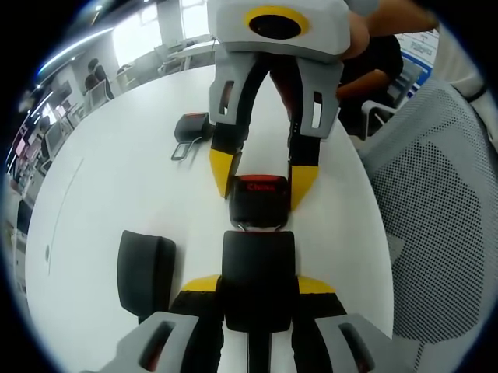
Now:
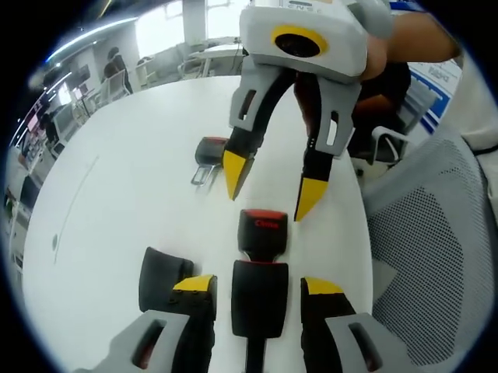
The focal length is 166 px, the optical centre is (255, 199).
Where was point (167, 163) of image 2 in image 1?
[148, 148]
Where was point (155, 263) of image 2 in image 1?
[131, 246]
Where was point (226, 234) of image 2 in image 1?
[211, 206]
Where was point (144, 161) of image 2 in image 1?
[125, 151]
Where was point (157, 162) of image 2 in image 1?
[138, 149]
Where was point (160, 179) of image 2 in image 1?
[141, 165]
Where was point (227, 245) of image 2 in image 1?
[213, 218]
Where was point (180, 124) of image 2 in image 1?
[160, 113]
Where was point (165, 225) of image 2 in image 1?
[146, 208]
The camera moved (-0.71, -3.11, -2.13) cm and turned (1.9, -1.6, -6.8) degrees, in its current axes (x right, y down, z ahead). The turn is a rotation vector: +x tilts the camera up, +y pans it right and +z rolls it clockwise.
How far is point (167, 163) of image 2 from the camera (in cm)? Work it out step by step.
Match in image 1: (148, 148)
Lens distortion: too large to triangulate
Depth by eye ≈ 23.1 cm
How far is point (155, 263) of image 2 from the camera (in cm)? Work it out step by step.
Match in image 1: (131, 246)
Lens distortion: too large to triangulate
Depth by eye ≈ 12.6 cm
